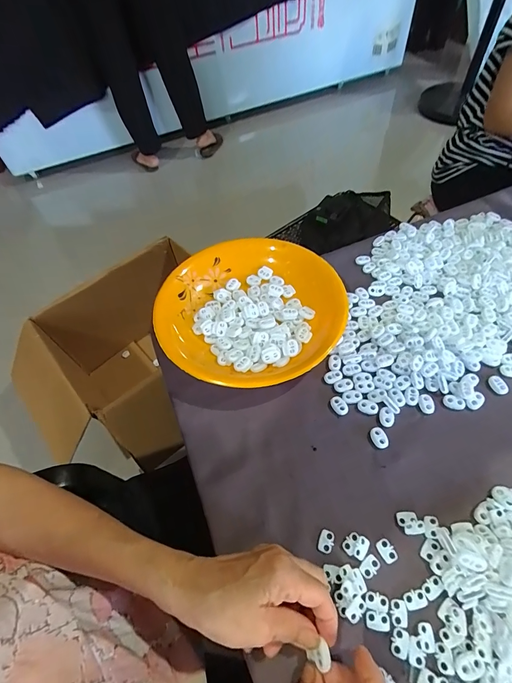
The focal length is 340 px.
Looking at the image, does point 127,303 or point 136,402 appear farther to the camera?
point 127,303

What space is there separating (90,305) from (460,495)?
0.94 meters

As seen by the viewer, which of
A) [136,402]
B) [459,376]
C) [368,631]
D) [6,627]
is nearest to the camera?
[6,627]

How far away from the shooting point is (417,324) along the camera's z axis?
437 mm

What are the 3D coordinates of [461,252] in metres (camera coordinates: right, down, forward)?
(0.303, -0.131, 0.506)

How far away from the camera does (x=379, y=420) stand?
0.38m

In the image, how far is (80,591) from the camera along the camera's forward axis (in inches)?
10.84

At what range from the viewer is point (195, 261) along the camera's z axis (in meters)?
0.51

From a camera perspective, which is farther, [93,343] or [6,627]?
[93,343]

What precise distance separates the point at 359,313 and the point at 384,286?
0.214 feet

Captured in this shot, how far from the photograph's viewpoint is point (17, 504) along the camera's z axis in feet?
0.93

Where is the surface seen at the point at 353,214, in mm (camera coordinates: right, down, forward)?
(237, -308, 836)

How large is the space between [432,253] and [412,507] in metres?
0.36

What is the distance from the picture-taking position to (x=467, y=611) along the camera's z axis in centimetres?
27.7

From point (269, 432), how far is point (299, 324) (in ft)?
0.49

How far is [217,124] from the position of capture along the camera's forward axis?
6.998 ft

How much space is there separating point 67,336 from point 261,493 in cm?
84.3

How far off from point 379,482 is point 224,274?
341 mm

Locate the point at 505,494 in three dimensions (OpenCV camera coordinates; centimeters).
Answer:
(23.6, 14.5, 32.4)

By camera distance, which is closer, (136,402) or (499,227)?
(499,227)

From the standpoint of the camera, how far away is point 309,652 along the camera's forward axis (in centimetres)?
26.4

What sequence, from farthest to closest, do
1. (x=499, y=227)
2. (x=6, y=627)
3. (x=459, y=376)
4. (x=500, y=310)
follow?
(x=499, y=227), (x=500, y=310), (x=459, y=376), (x=6, y=627)

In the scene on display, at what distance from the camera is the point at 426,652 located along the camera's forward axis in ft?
0.88
